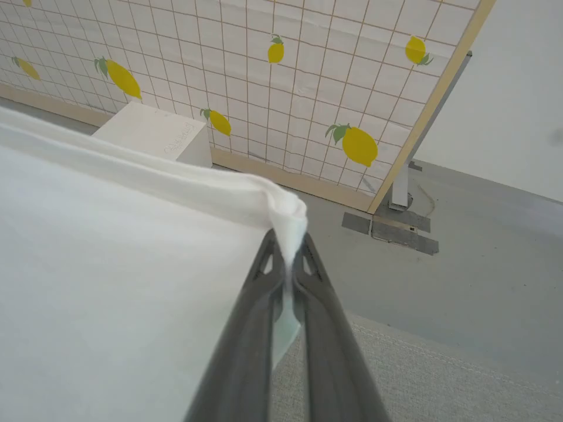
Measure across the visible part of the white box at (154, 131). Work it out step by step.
Real span ~ 25.2 cm
Opposite edges: (110, 119), (209, 148)
Span in pixels = sqrt((209 - 110)**2 + (148 - 119)**2) = 103 px
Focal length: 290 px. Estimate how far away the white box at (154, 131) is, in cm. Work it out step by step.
Depth = focal length * real span / span in pixels = 290 * 25.2 / 103 = 71.0 cm
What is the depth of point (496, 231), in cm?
77.3
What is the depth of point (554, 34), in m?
0.511
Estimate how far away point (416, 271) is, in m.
0.689
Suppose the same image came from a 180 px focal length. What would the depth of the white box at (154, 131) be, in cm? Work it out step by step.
Depth = focal length * real span / span in pixels = 180 * 25.2 / 103 = 44.0 cm
